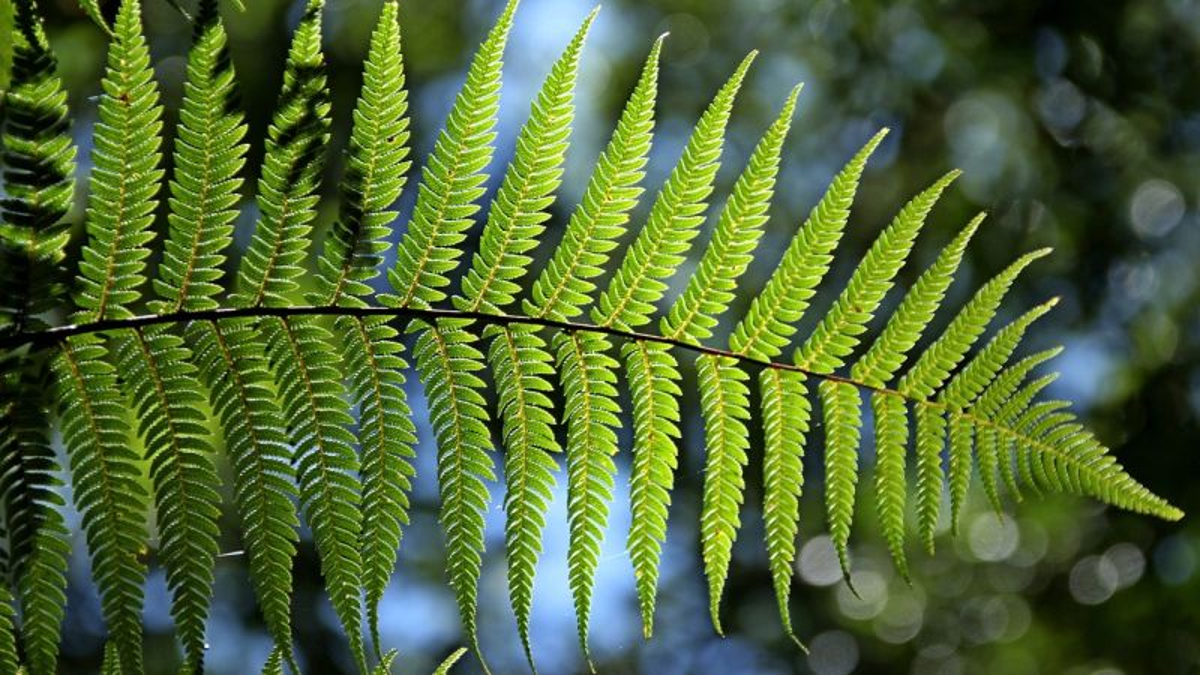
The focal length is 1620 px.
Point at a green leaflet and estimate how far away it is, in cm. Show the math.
Position in the image: (254, 462)
Opposite edges: (227, 321), (293, 669)
Size in pixels = sqrt((293 - 227)^2 + (669 - 321)^2) = 354 px
True size ≈ 18.5 cm
Distance from the camera = focal length * true size / size in pixels = 1620 * 18.5 / 354 = 84.7 cm
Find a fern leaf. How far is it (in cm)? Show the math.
Position in the image: (380, 449)
Opposite edges: (374, 320), (380, 647)
Size in pixels = sqrt((380 - 374)^2 + (647 - 320)^2) = 327 px
True size ≈ 17.5 cm
Distance from the camera = focal length * true size / size in pixels = 1620 * 17.5 / 327 = 86.7 cm
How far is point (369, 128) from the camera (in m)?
0.848
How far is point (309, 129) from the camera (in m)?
0.835
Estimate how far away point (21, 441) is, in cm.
78.9
